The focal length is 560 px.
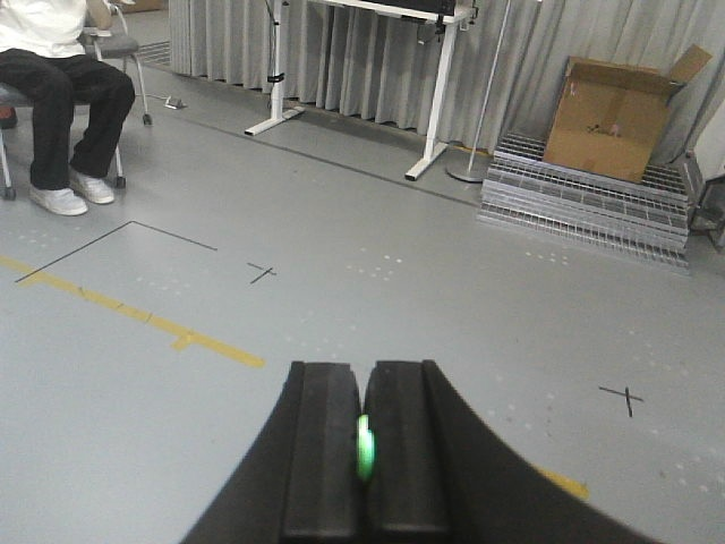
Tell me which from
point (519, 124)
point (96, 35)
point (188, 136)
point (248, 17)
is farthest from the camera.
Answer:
point (248, 17)

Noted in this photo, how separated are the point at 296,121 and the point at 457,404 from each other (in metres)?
3.585

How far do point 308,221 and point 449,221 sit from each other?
0.661 metres

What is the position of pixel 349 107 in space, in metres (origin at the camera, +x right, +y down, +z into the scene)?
(-0.080, -0.966, 3.669)

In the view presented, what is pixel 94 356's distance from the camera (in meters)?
1.584

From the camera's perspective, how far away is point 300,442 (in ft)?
0.315

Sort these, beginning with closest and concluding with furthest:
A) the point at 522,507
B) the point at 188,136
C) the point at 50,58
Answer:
the point at 522,507 < the point at 50,58 < the point at 188,136

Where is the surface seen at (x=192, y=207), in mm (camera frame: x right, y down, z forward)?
(-730, -200, 2415)

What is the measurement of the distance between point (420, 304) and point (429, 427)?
1.911 m

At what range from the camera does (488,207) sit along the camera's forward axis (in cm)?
277.8

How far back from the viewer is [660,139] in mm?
3083

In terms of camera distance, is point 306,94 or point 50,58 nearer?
point 50,58

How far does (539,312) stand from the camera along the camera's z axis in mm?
2050

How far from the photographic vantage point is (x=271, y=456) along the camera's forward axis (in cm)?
9.3

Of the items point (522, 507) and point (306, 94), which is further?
point (306, 94)

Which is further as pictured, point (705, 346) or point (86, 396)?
point (705, 346)

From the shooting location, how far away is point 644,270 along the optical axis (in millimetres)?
2429

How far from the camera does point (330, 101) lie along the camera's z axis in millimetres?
3710

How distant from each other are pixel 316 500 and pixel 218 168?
9.357ft

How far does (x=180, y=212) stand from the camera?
7.755ft

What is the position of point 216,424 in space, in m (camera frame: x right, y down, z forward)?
(-0.367, 0.432, 1.428)

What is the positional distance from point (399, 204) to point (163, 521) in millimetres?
1801

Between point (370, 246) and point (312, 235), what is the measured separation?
0.825 feet
